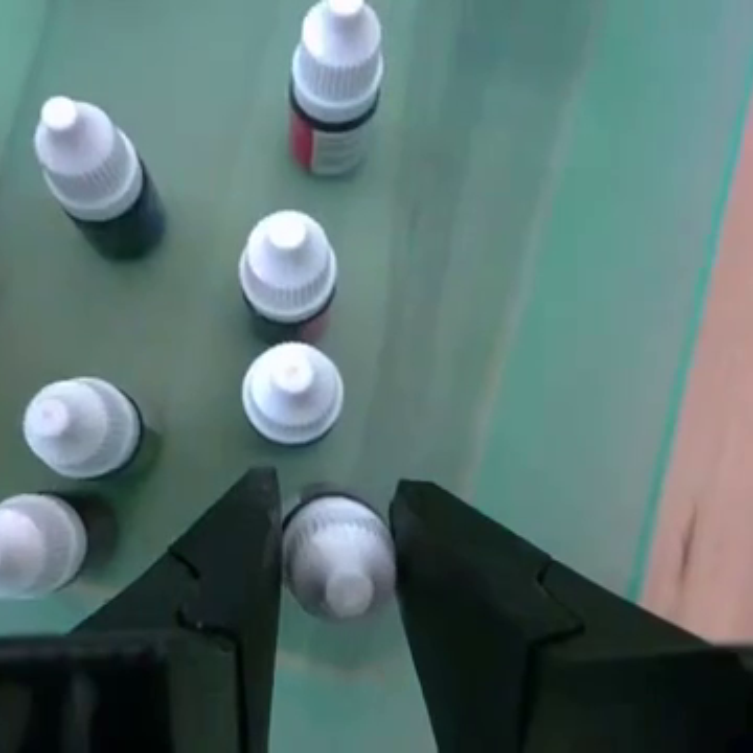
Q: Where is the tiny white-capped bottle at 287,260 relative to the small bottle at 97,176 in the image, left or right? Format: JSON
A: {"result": "right"}
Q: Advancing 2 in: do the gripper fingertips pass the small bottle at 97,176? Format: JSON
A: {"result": true}
